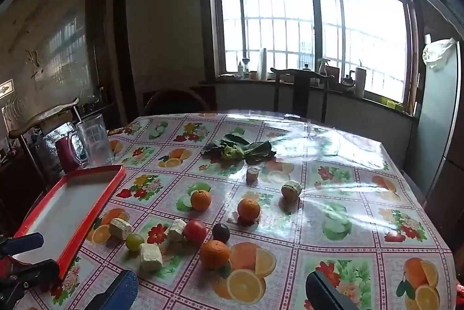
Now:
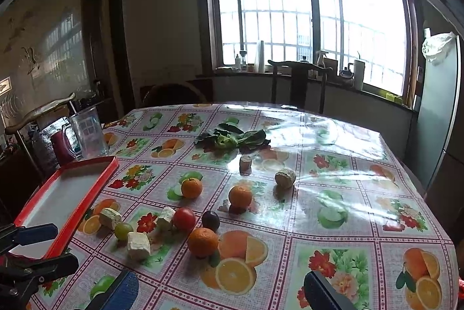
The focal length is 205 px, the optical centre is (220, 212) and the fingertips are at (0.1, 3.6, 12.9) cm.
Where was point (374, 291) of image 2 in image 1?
[376, 299]
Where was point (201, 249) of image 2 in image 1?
[212, 261]
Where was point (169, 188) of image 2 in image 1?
[178, 199]
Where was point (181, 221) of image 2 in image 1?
[192, 233]
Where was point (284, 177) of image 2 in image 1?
[291, 189]
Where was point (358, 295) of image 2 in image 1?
[361, 303]
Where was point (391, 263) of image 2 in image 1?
[392, 272]
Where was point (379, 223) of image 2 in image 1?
[380, 235]
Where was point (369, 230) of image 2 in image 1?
[371, 241]
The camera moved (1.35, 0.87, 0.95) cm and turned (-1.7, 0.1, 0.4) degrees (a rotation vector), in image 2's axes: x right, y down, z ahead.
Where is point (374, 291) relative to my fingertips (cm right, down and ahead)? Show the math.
Match in image 1: (376, 299)
Lens distortion: too large to triangulate
Depth by eye ≈ 16.5 cm
Right of the camera ≈ 16.9 cm
Down from the camera ≈ 8.6 cm
From the fingertips = (right, down, depth) - fingertips = (16.9, 8.6, 16.5) - (0.1, 3.6, 12.9) = (16.8, 5.0, 3.6) cm
Between the fingers? no
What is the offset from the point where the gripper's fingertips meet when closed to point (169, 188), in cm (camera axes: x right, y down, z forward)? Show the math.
Match in image 1: (178, 199)
Lens distortion: small
Corrected for the turn = (178, 199) rotated by (1.7, -0.1, -0.4) degrees = (177, 193)
Disparity in x = 177 - 169 = 8 px, too small to triangulate
Depth by eye ≈ 35.5 cm
Right of the camera ≈ -9.1 cm
Down from the camera ≈ -4.3 cm
From the fingertips = (right, down, depth) - fingertips = (-9.1, -4.3, 35.5) - (0.1, 3.6, 12.9) = (-9.2, -7.9, 22.6) cm
Between the fingers? no
